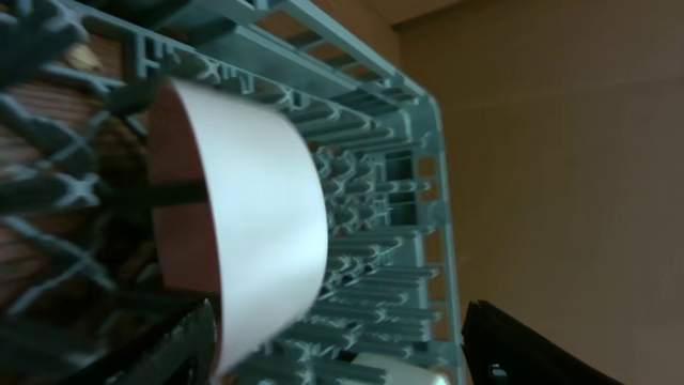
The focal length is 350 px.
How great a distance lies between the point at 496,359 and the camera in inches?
3.03

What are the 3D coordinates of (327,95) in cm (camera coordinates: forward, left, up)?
(35.8, 1.2, 9.8)

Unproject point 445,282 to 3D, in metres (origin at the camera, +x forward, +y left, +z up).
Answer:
(0.458, -0.141, -0.122)

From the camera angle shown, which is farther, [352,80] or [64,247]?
[352,80]

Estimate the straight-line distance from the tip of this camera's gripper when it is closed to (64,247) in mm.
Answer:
154

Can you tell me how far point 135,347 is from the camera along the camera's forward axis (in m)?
0.07

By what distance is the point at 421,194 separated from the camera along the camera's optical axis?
0.47 m

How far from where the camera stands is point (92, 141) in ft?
0.60

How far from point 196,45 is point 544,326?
62.4 centimetres

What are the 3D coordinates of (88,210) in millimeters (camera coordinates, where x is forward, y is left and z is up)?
(183, 133, -10)

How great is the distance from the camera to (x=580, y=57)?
1.709 ft

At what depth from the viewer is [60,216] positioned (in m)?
0.17

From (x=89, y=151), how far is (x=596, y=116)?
62.1 centimetres

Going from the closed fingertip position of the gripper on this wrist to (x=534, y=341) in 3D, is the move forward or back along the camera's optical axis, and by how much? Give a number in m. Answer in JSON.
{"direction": "back", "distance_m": 0.027}

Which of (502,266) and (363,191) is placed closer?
(363,191)

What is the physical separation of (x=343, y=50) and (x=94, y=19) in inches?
6.18

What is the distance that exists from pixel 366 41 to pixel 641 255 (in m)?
0.51

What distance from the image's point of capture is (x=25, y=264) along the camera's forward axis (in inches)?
6.22

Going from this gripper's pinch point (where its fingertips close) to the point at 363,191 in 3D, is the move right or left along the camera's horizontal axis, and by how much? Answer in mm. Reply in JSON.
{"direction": "right", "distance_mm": 31}

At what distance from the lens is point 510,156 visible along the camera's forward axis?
0.57m

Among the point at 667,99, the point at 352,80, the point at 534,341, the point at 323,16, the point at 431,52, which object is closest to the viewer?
the point at 534,341

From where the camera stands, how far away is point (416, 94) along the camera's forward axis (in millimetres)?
397

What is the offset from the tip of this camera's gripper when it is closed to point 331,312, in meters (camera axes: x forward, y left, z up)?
(0.213, 0.006, -0.074)

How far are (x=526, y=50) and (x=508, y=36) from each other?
39 millimetres

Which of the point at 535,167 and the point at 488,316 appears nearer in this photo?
the point at 488,316

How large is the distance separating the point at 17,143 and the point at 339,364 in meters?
0.28

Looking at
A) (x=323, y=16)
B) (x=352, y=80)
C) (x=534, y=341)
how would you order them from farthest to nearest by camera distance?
(x=352, y=80)
(x=323, y=16)
(x=534, y=341)
